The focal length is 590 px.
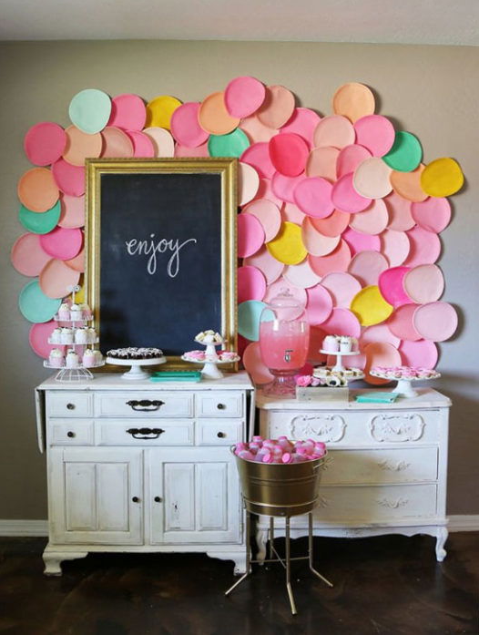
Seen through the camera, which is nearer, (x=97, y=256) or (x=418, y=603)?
(x=418, y=603)

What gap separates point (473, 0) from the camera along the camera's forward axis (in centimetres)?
257

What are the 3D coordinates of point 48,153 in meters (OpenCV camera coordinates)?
(-0.98, -0.84, 3.01)

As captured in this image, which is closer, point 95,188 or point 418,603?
point 418,603

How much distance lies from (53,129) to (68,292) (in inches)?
32.9

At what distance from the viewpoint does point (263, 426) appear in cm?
275

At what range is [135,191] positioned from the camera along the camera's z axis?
3.00 meters

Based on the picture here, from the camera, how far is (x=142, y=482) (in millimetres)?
2678

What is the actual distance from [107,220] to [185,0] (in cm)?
108

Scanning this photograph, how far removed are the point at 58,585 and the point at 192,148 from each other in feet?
7.12

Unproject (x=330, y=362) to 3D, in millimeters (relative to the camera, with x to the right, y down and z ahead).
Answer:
(474, 233, 3069)

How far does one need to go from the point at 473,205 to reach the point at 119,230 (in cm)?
185

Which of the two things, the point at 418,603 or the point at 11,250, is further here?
the point at 11,250

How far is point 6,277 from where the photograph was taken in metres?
3.07

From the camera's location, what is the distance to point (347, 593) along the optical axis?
2538 millimetres

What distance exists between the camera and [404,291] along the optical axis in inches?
121

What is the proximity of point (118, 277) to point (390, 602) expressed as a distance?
6.41 ft

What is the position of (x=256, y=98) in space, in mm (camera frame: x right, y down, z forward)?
(86, -1114, 2989)

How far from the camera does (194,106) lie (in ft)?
9.83

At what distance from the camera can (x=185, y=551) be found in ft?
8.82

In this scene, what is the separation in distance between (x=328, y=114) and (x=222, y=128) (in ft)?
1.82
